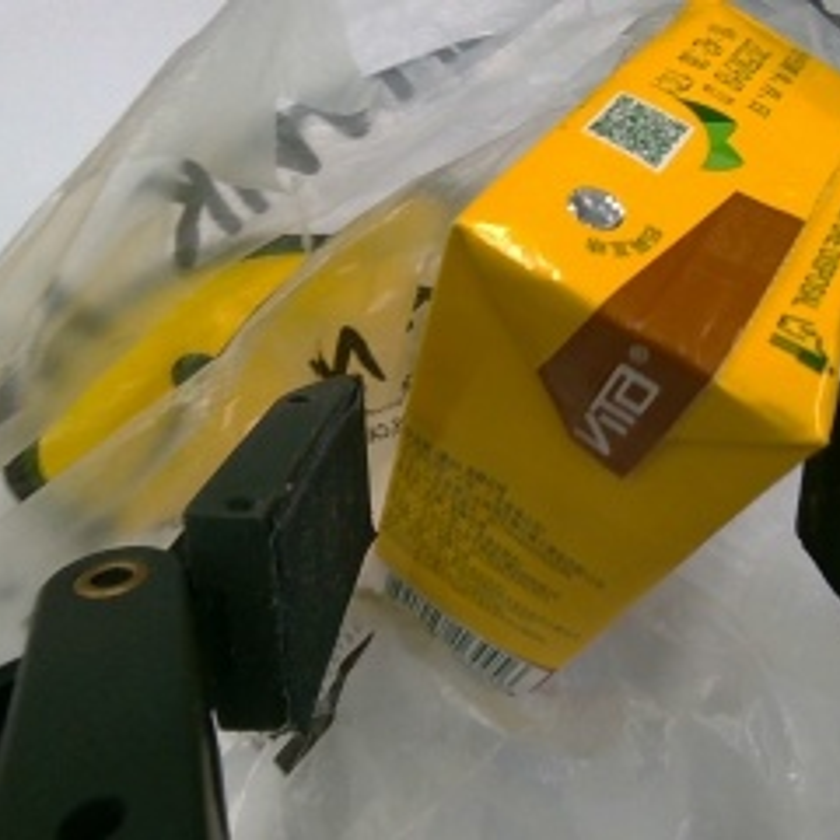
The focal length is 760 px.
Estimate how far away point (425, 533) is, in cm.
11.9
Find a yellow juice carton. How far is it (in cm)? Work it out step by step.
Pixel: (645, 334)
Edges: (497, 184), (768, 481)
Apparent span = sqrt((768 - 497)^2 + (481 - 184)^2) = 402 px
Real span: about 4.0 cm
Distance = focal length * real span / apparent span = 760 * 4.0 / 402 = 7.6 cm
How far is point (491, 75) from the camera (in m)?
0.247
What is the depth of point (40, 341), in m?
0.142
